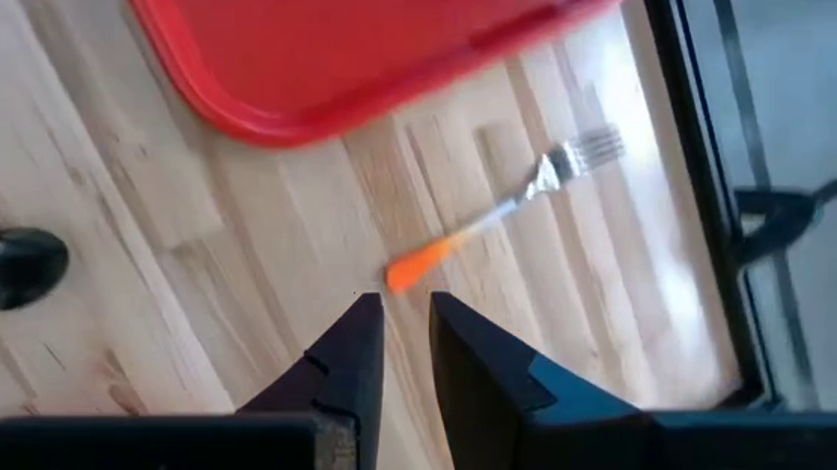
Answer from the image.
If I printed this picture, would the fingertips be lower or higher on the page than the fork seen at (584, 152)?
lower
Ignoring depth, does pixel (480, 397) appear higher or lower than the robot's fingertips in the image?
lower
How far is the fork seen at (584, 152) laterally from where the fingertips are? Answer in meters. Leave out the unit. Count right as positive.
+0.16
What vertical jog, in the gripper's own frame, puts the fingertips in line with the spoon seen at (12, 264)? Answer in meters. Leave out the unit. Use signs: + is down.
+0.05
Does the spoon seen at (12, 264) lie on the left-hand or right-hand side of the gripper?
left
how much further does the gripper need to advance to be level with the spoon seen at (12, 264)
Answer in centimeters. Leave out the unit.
13
